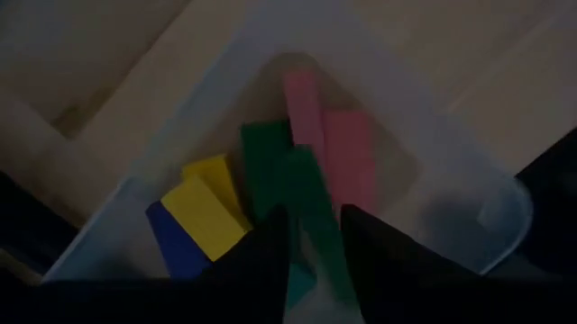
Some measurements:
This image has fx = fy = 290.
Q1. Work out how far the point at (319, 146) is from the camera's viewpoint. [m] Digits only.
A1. 0.145

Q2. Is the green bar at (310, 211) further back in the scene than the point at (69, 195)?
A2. No

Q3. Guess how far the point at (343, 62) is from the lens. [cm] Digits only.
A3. 15.8

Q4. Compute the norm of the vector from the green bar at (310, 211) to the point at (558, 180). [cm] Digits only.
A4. 15.9

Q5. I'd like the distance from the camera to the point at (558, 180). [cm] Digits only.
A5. 17.9

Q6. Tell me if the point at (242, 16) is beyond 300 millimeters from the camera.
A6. No

